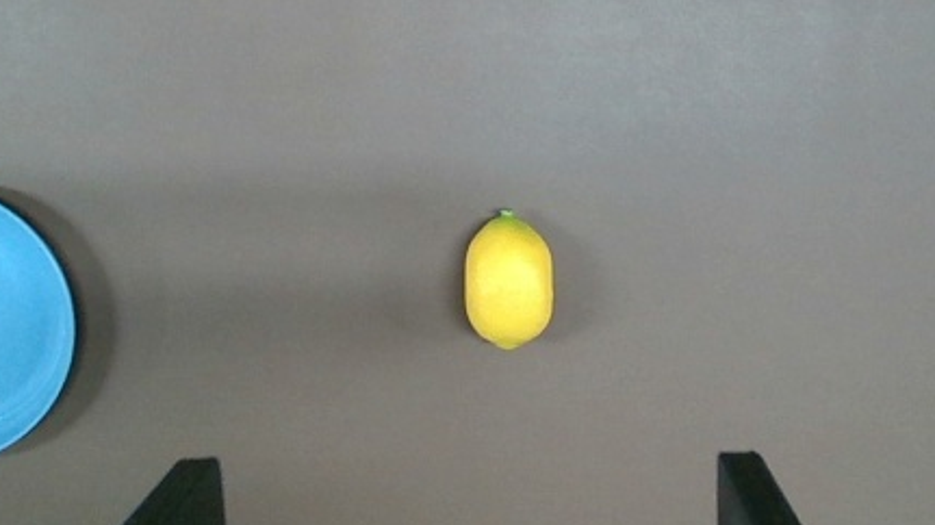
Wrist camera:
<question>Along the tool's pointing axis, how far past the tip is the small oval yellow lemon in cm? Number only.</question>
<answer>38.3</answer>
